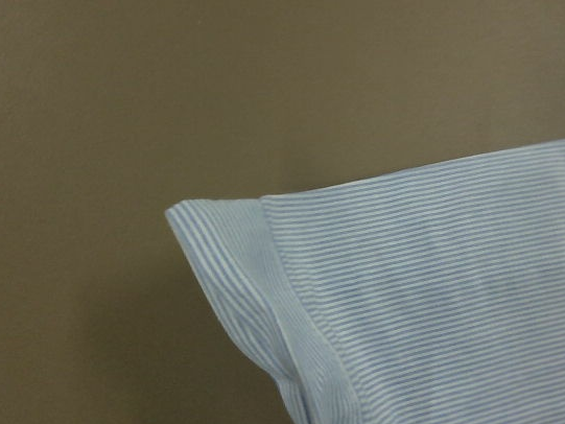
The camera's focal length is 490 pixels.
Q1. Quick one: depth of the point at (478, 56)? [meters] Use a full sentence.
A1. In camera coordinates, the point at (478, 56) has a depth of 0.249 m.

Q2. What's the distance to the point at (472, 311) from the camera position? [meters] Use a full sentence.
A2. The point at (472, 311) lies at roughly 0.220 m from the camera.

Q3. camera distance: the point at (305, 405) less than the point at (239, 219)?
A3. Yes.

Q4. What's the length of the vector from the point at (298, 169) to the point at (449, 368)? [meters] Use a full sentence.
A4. Measured point to point, the point at (298, 169) and the point at (449, 368) are 0.112 m apart.

